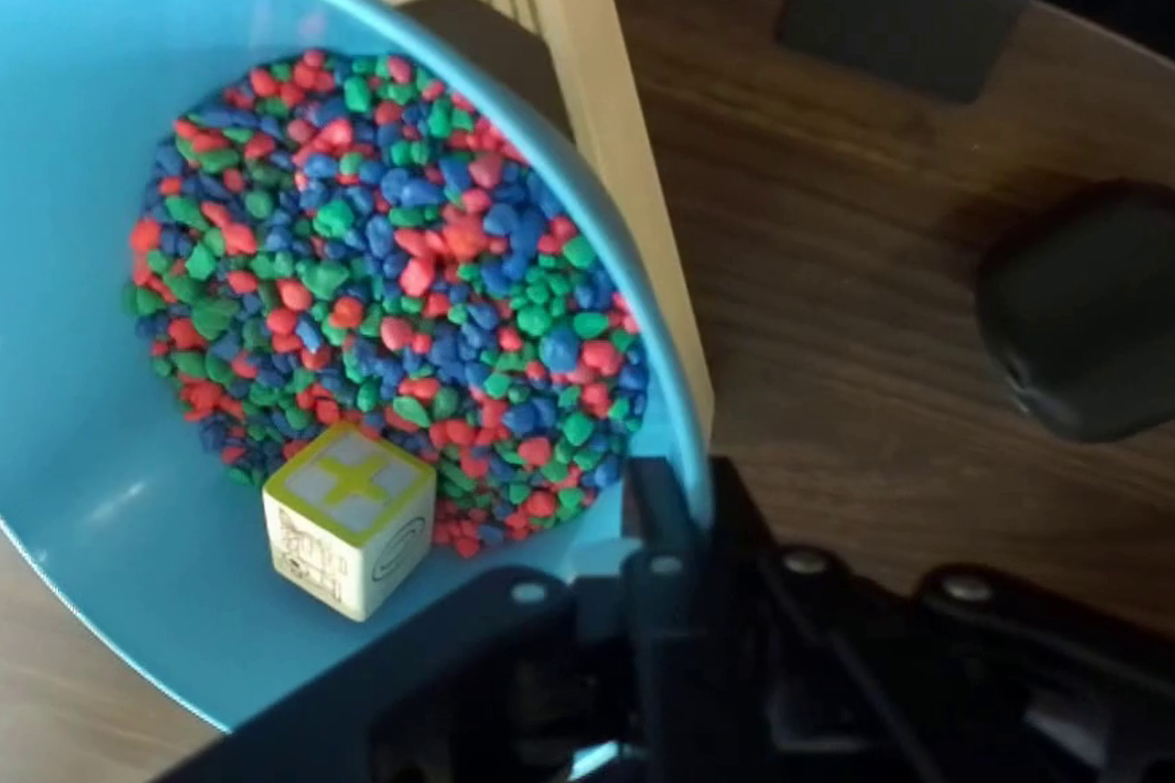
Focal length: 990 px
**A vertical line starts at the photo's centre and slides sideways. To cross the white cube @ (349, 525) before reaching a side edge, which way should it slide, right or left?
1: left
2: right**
1: left

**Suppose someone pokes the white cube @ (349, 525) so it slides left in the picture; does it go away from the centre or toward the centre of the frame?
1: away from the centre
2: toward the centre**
1: away from the centre

